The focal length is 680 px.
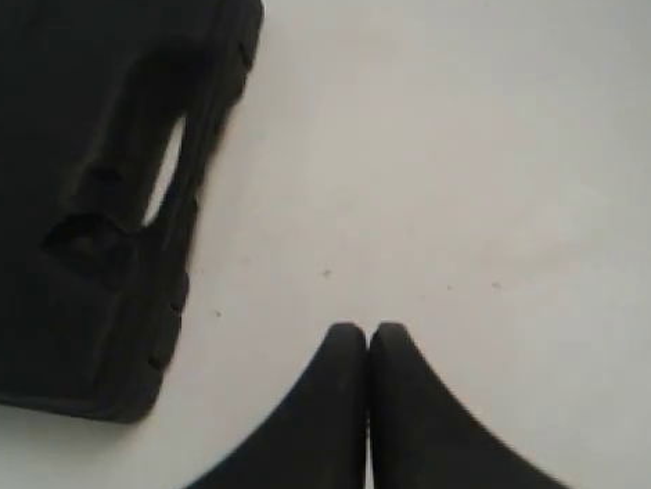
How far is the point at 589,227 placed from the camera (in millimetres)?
339

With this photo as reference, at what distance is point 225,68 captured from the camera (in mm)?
386

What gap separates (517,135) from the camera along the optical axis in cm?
36.9

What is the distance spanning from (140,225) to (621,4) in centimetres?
29.7

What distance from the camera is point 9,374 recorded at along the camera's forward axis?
313mm

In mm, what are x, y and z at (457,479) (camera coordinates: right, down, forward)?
(13, 23, 69)

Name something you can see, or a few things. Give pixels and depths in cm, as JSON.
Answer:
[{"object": "case", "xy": [47, 168], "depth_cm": 35.0}]

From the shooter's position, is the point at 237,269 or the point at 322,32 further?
the point at 322,32

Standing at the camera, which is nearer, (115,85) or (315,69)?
(115,85)

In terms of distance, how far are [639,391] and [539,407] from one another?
0.044 meters

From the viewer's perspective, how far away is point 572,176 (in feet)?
1.155

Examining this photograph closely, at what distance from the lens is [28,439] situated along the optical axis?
0.354 meters

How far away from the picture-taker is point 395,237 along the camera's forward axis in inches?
14.12

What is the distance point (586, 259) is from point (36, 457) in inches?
11.32

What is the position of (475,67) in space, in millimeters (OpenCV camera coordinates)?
(88, -103, 392)

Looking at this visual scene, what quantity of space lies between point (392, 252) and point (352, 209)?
1.35 inches

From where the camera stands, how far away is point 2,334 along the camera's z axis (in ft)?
1.048
